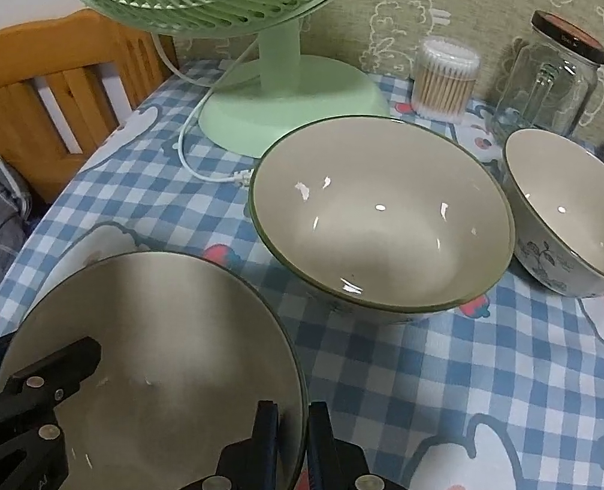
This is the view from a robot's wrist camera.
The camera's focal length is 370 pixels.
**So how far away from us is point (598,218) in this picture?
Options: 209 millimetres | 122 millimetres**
209 millimetres

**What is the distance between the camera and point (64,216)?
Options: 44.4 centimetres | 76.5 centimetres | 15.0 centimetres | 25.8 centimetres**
25.8 centimetres

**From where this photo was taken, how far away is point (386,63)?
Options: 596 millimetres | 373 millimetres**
373 millimetres

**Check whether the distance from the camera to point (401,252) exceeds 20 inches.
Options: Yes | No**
No

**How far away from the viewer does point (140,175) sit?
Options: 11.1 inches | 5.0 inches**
11.1 inches

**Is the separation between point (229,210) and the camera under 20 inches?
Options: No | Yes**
Yes

